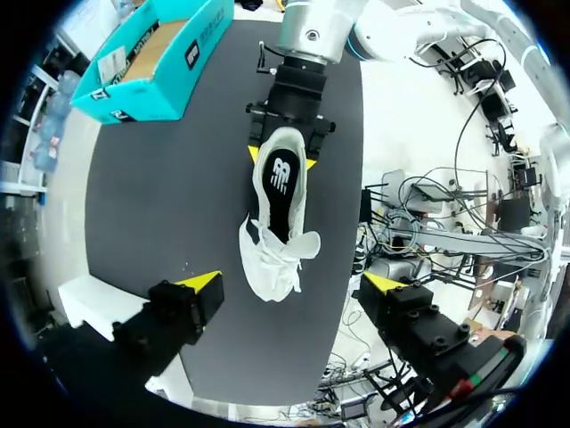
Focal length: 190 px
What's the depth of the spot at pixel column 258, row 101 in this frame (millimeters)? 352
Let me check the distance from the spot at pixel column 375, row 112 to the black insole at pixel column 278, row 191. Answer in millimeters. 1409
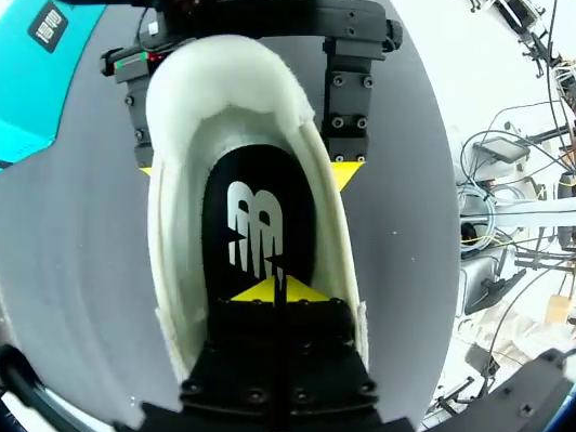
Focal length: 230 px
What's the depth of the floppy insole at pixel column 250, row 185 in this frame (millimeters)? 121
Let me check the distance from the spot at pixel column 298, row 283 to the floppy insole at pixel column 250, row 185. Answer in millimeters. 57
